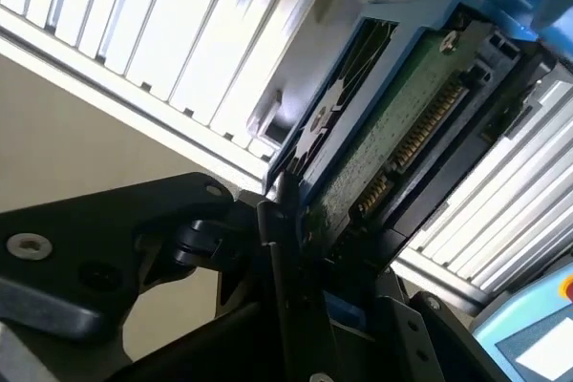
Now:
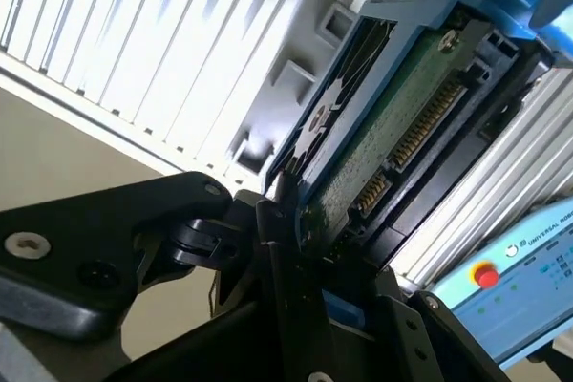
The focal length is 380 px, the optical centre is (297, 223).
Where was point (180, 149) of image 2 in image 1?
[189, 112]
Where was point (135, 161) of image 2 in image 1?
[130, 129]
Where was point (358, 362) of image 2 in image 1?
on the gripper
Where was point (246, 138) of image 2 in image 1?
[278, 100]
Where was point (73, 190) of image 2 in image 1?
[54, 164]
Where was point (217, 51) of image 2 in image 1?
out of view
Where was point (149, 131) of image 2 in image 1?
[147, 88]
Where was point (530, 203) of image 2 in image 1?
out of view
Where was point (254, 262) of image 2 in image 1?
on the gripper
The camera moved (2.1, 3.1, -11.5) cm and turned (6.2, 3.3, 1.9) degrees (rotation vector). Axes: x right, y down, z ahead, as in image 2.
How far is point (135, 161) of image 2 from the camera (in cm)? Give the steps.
In image 1: (130, 129)
Lens distortion: small
Corrected for the turn = (130, 129) rotated by (-6.2, -3.3, -1.9) degrees = (104, 176)
Parallax in x = 104 - 135 = -31 px
Pixels from centre = 104 - 297 = -193 px
Depth = (focal length * move right - pixels from centre * move ahead) / parallax = (380 * 2.1 - (-193) * (-11.5)) / (-31) = (798 - 2219.5) / (-31) = -1421.5 / (-31) = 45.9 cm
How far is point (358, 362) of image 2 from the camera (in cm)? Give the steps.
In image 1: it moves with the camera, so can't triangulate
Depth ~ 8.8 cm
